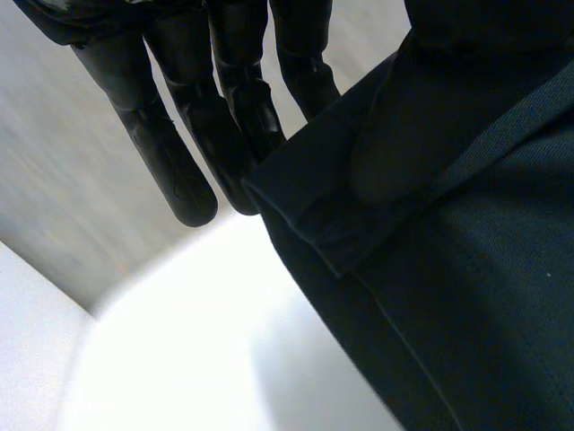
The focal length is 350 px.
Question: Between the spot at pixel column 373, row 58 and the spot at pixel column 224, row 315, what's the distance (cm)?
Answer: The distance is about 51.3 centimeters.

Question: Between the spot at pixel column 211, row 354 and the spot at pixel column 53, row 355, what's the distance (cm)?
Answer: The distance is about 27.4 centimeters.

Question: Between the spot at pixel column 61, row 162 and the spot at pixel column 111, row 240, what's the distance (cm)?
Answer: The distance is about 14.2 centimeters.

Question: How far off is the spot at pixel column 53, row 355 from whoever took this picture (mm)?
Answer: Looks like 488 millimeters.

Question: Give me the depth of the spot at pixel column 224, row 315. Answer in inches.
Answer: It's 16.4 inches away.

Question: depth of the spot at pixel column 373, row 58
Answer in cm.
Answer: 63.4 centimeters or so.

